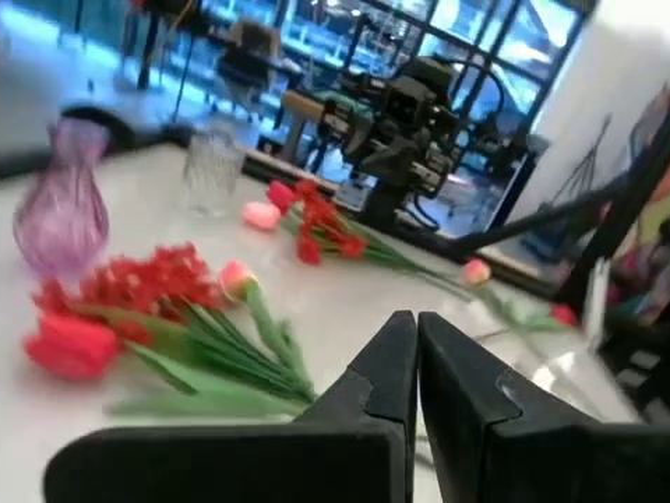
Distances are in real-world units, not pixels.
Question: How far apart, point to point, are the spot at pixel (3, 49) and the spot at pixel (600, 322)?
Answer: The spot at pixel (3, 49) and the spot at pixel (600, 322) are 4.74 meters apart.

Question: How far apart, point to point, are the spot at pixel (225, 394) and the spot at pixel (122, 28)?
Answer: The spot at pixel (225, 394) and the spot at pixel (122, 28) are 5.00 meters apart.

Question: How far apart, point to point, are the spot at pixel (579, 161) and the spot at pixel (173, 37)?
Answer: The spot at pixel (579, 161) and the spot at pixel (173, 37) are 3.96 meters apart.

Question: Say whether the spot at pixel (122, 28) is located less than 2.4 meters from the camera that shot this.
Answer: No.

